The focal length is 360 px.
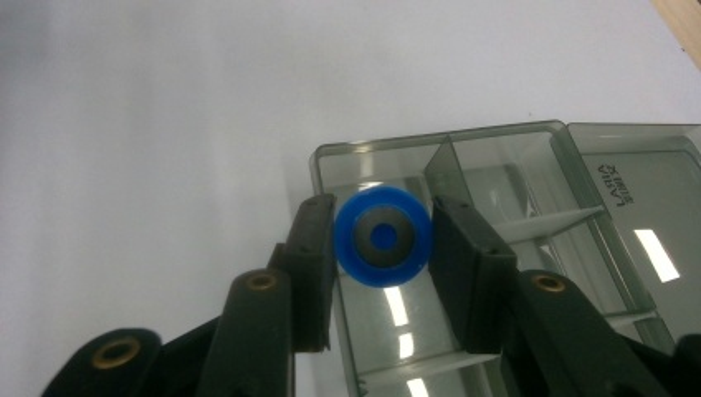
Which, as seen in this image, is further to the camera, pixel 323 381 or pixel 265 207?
pixel 265 207

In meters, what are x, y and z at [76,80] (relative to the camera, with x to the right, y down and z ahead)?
(-0.156, -0.067, 0.204)

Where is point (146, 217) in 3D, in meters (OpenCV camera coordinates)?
(-0.102, 0.010, 0.179)

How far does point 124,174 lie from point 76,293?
61 millimetres

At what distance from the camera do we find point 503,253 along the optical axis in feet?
0.228

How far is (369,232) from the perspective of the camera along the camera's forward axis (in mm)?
93

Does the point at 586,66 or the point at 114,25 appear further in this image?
the point at 586,66

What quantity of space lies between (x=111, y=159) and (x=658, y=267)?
1.022ft

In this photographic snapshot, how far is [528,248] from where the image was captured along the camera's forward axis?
0.646 ft

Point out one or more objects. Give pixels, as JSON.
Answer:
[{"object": "small blue ring", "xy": [381, 237]}]

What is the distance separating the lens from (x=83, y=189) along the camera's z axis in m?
0.180

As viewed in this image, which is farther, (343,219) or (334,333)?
(334,333)

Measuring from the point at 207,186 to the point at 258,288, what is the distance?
13.9 cm

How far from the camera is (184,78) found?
21.4cm

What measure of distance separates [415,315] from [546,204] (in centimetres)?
10.5

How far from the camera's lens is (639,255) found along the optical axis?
0.208 m

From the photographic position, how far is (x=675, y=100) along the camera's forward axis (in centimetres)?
26.8

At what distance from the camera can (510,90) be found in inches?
9.76
